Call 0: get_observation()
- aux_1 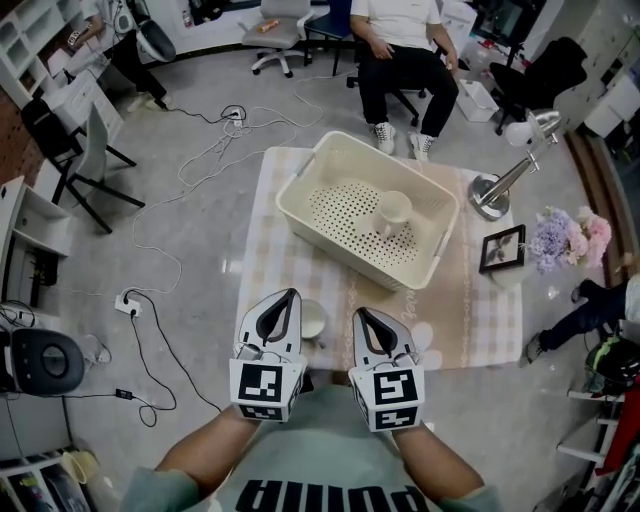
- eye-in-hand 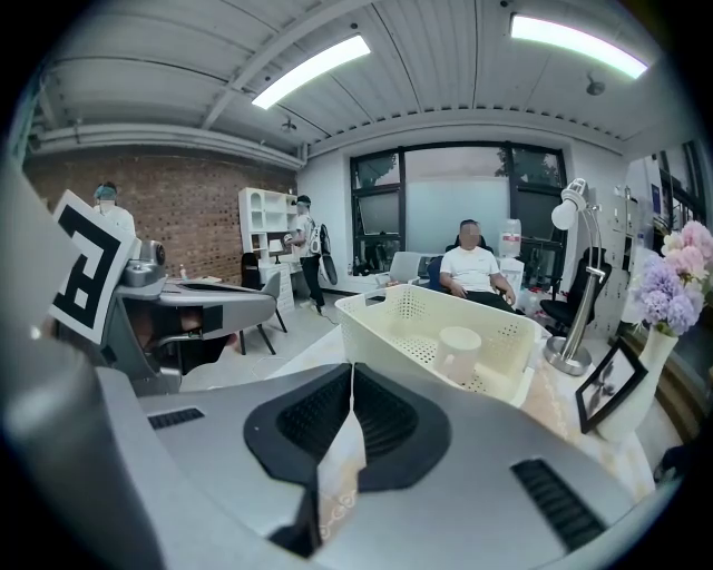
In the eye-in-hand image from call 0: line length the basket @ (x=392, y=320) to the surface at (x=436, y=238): 2.41 metres
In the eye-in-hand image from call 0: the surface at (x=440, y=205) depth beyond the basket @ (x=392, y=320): 1.81 metres
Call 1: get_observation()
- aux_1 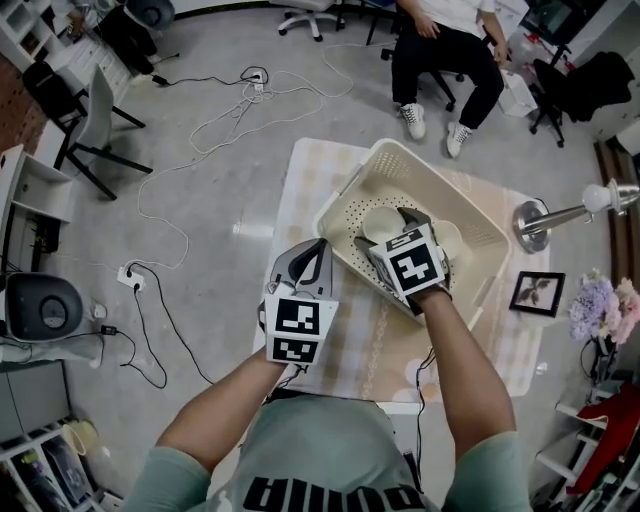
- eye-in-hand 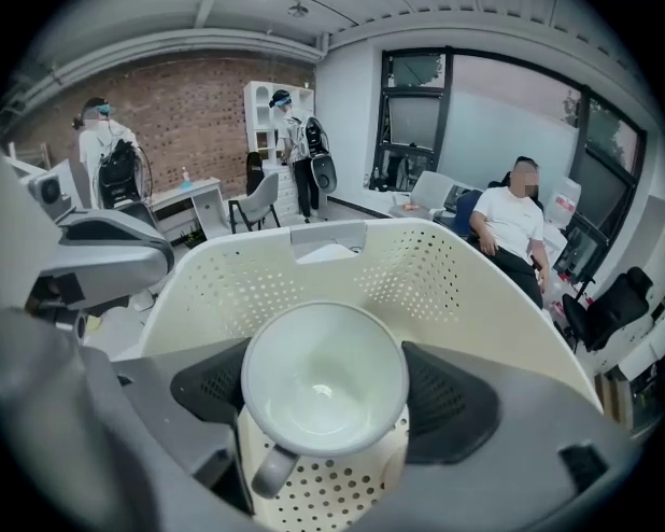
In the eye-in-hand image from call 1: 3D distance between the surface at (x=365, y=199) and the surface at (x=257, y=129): 1.87 metres
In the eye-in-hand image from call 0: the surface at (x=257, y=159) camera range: 2.23 metres
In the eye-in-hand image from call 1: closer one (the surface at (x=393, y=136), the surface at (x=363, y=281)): The surface at (x=363, y=281)
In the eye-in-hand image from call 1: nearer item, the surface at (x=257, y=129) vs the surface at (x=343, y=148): The surface at (x=257, y=129)
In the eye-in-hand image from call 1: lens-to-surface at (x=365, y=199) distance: 2.48 metres
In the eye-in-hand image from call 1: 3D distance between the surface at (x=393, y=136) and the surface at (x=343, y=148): 0.78 metres
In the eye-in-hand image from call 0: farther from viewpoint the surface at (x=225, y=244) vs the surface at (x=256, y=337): The surface at (x=225, y=244)
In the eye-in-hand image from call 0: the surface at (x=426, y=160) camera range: 2.20 metres
